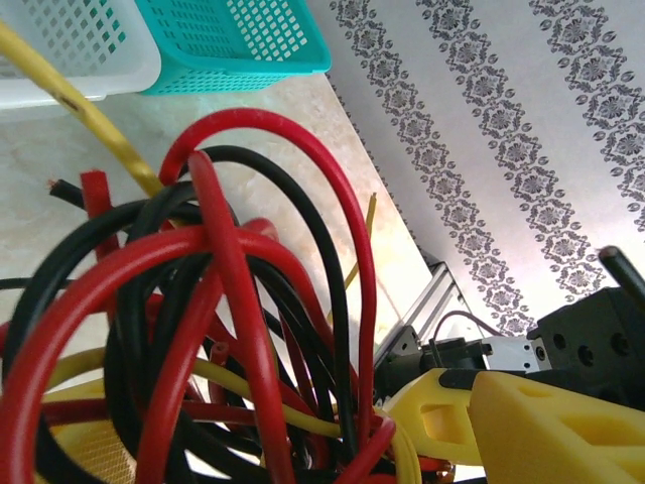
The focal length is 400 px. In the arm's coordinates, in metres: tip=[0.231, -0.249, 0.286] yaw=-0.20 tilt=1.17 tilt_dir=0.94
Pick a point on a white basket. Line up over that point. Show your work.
White basket: at (97, 40)
Going straight down, the gripper lands at: (29, 442)
Error right in the picture ≈ -0.065 m (measured in the arm's xy plane; from this camera angle, the point appears right of the landing spot)
Error up in the picture ≈ 0.286 m
Picture right, in the arm's axes = (cos(yaw), sin(yaw)) = (cos(-0.20), sin(-0.20)) = (0.980, -0.199)
Picture up, in the arm's axes = (-sin(yaw), cos(yaw)) = (0.199, 0.980)
Move = error right × picture right + error up × picture up = -0.065 × (0.980, -0.199) + 0.286 × (0.199, 0.980) = (-0.007, 0.293) m
Target = tip + move = (0.231, -0.249) + (-0.007, 0.293) = (0.224, 0.044) m
Distance to move = √((-0.007)² + 0.293²) = 0.293 m
Lined up already (within 0.02 m)? 0.293 ≥ 0.02, so no
